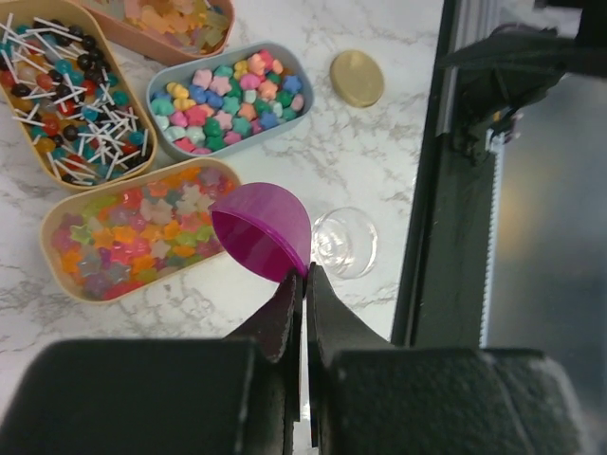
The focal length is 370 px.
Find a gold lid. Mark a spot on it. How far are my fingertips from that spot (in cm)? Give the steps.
Where the fingertips would meet: at (304, 275), depth ~ 14.9 cm
Gold lid: at (357, 78), depth ~ 52.6 cm
Ahead = object depth - fingertip depth = 52.6 - 14.9 = 37.7 cm
Right of the fingertips ~ 7.0 cm
Down from the fingertips ~ -23.2 cm
Total distance = sqrt(ahead**2 + right**2 + down**2) = sqrt(37.7**2 + 7.0**2 + (-23.2)**2) = 44.8 cm
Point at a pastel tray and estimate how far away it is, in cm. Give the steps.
Pixel: (112, 208)
Opposite edges: (50, 267), (240, 184)
Apparent span = sqrt((240 - 50)**2 + (267 - 184)**2) = 207 px
Physical span ~ 19.1 cm
Depth = focal length * physical span / apparent span = 370 * 19.1 / 207 = 34.1 cm
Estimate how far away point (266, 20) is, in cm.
49.3
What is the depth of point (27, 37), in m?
0.355
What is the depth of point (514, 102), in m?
0.528
